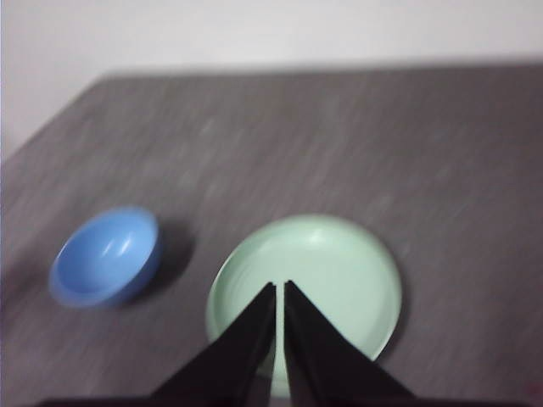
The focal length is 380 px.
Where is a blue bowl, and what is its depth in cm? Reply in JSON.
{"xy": [107, 256], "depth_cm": 51.9}
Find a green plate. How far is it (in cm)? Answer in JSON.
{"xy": [331, 272], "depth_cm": 43.1}
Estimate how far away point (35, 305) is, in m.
0.513
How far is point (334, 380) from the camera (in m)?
0.070
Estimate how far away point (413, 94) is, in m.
0.614
